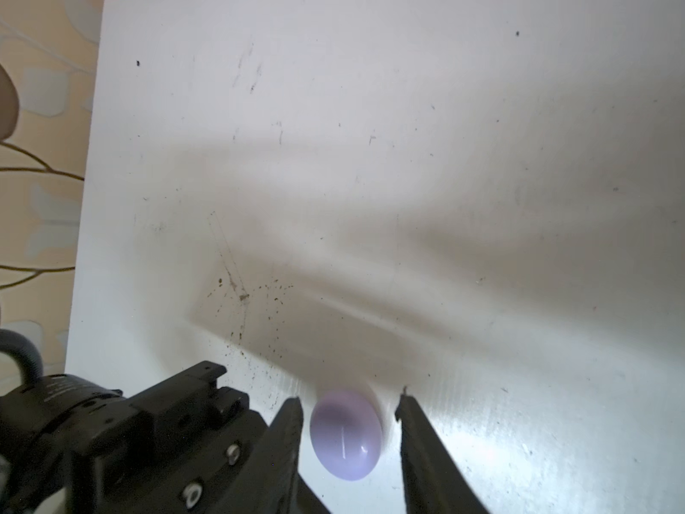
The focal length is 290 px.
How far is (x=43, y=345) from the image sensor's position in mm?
475

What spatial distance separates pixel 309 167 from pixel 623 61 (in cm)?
17.9

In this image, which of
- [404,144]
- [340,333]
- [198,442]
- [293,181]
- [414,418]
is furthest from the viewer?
[293,181]

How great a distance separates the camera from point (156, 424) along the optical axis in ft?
0.387

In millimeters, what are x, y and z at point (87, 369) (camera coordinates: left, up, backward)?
(345, -142, -403)

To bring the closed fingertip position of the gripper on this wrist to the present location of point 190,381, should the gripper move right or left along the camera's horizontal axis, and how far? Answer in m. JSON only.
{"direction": "left", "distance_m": 0.073}

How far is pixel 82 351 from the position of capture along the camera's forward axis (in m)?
0.411

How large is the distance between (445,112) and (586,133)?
0.070 metres

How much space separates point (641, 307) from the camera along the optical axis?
0.412 ft

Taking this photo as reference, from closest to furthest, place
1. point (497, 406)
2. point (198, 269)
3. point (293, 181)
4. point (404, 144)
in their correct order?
point (497, 406) < point (404, 144) < point (293, 181) < point (198, 269)

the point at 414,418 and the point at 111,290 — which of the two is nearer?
the point at 414,418

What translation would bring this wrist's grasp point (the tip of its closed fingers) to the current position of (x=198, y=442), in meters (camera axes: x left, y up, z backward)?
(0.065, -0.029, -0.036)

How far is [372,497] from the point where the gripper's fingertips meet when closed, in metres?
0.138

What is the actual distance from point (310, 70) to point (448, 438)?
0.251 m

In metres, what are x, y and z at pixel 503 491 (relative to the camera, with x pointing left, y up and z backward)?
(-0.085, -0.116, -0.153)

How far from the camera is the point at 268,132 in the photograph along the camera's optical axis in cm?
23.8

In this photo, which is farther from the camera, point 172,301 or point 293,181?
point 172,301

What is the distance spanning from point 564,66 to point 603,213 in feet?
0.234

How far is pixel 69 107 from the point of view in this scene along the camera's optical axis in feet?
1.429

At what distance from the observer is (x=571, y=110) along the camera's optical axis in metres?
0.138

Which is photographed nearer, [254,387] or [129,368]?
[254,387]

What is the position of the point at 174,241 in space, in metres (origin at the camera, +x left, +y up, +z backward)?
(0.174, 0.015, -0.303)

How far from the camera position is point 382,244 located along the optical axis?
18.7 cm

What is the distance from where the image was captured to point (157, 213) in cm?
31.9

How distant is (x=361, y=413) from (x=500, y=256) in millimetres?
117

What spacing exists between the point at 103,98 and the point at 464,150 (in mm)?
469

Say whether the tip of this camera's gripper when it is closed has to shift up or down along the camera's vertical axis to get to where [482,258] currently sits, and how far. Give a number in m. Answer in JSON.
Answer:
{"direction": "up", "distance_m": 0.048}
